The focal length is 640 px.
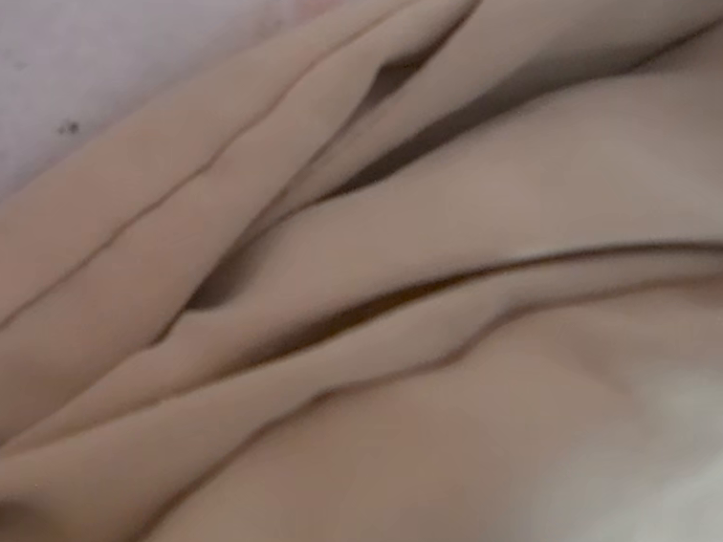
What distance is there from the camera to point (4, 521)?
70 millimetres

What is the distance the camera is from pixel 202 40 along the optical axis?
83mm

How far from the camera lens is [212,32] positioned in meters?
0.08

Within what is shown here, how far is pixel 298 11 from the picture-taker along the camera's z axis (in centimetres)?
8.9

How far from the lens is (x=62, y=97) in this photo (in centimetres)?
7.7

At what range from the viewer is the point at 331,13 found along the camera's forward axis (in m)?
0.08
